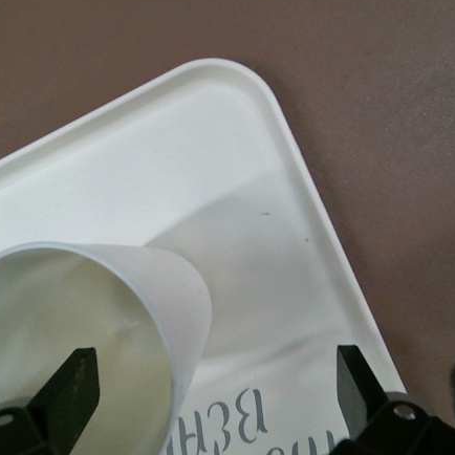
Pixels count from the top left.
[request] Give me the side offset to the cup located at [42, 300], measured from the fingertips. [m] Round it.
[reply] It comes to 0.07 m to the left.
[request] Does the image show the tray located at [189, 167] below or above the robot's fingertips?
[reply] In the image, the tray located at [189, 167] is above the robot's fingertips.
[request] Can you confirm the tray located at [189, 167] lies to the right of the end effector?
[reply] Nope.
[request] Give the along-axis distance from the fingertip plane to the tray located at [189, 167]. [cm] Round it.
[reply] The tray located at [189, 167] is 4 cm ahead.
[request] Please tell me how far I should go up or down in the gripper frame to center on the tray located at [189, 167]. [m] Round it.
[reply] It's 0.07 m up in the gripper's frame.
